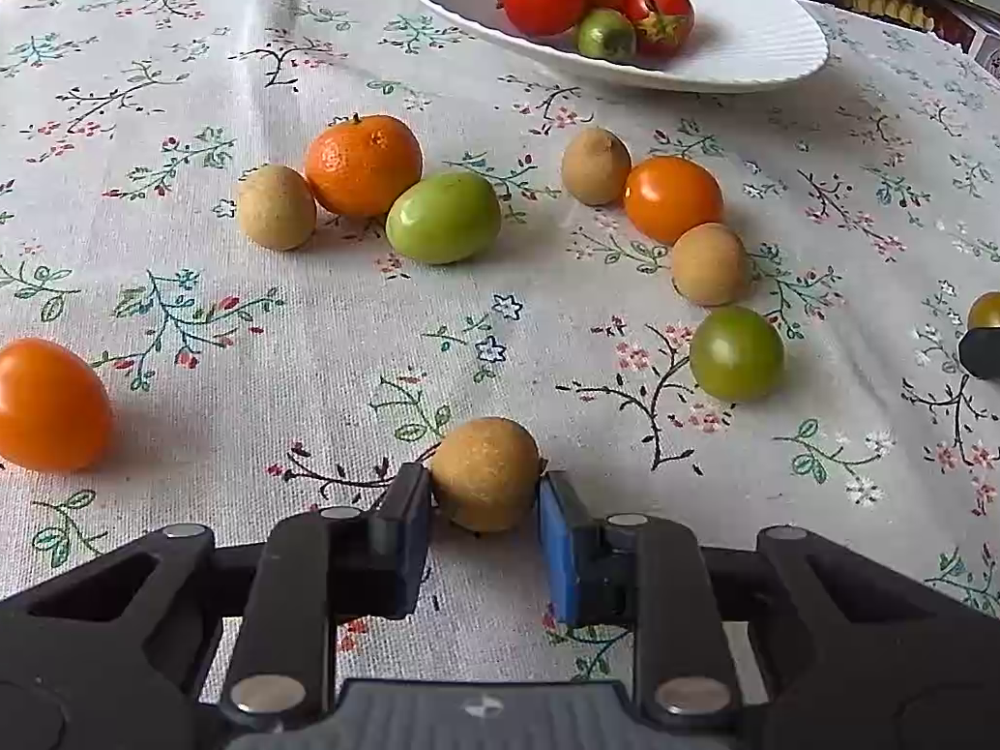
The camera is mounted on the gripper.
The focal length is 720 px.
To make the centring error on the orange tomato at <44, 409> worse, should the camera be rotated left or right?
right

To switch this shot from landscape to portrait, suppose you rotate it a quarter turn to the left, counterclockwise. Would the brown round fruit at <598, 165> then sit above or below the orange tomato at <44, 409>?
above

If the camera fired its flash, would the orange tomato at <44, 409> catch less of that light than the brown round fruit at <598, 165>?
no

